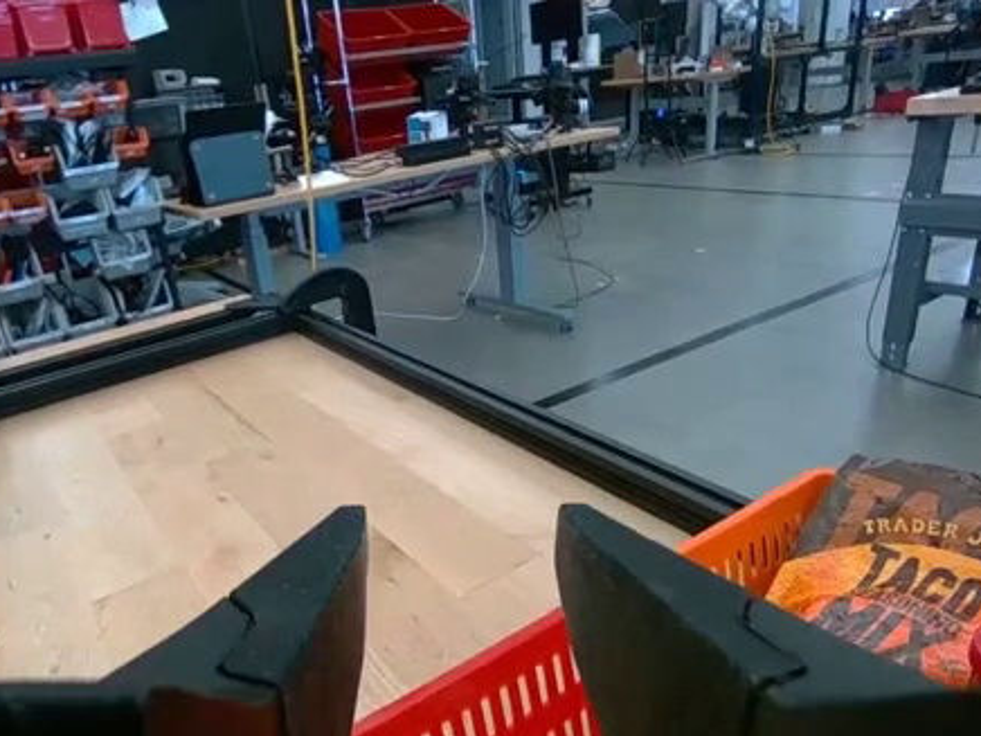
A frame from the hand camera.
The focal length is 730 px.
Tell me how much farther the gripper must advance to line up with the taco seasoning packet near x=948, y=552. 0.109 metres
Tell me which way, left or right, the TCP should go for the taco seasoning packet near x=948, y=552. Right
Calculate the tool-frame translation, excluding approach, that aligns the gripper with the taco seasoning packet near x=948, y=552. 0.173 metres to the right, 0.072 metres down
